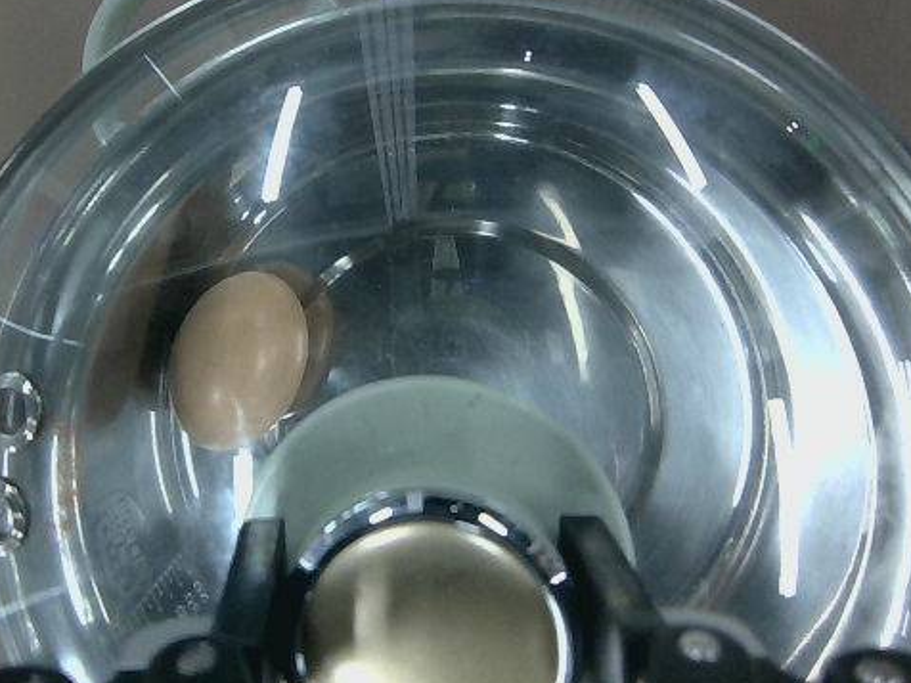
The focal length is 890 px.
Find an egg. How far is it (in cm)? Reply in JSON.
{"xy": [238, 366], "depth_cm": 27.4}
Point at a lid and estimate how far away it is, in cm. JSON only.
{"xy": [538, 175], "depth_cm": 25.2}
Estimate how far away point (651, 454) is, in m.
0.279
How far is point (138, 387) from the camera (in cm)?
25.8
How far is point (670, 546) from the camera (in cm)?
27.5
